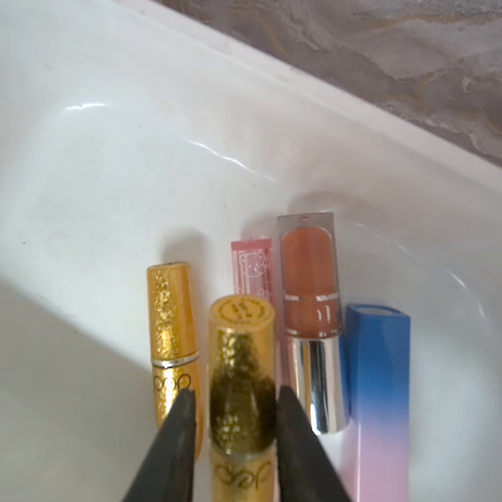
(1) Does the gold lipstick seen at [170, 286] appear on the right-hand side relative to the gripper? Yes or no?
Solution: No
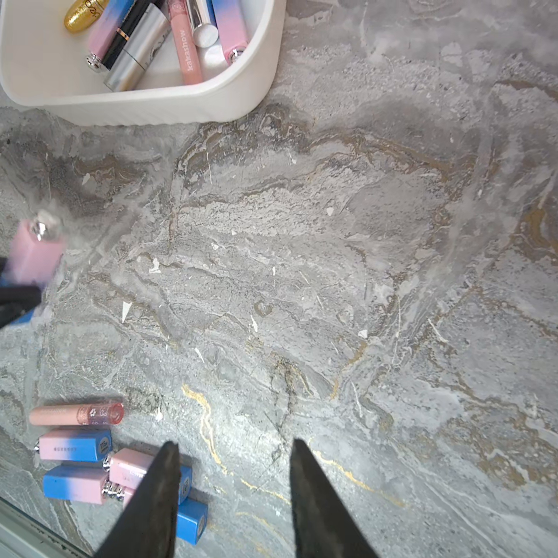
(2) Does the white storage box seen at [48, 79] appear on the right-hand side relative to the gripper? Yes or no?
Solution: No
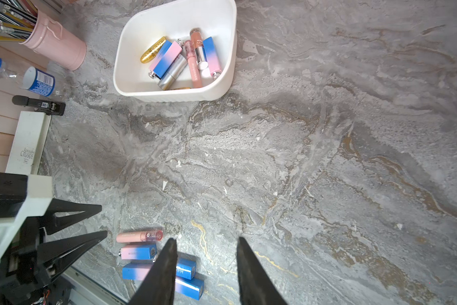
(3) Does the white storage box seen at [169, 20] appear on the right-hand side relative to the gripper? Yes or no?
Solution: No
